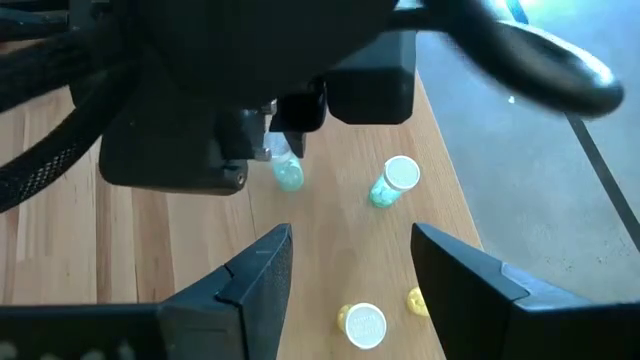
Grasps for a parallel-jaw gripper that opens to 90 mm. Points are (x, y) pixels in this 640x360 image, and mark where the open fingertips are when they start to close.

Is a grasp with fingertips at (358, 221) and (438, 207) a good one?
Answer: No

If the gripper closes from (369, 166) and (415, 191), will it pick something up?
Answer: Yes

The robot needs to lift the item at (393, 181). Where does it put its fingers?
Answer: [[368, 164], [411, 204]]

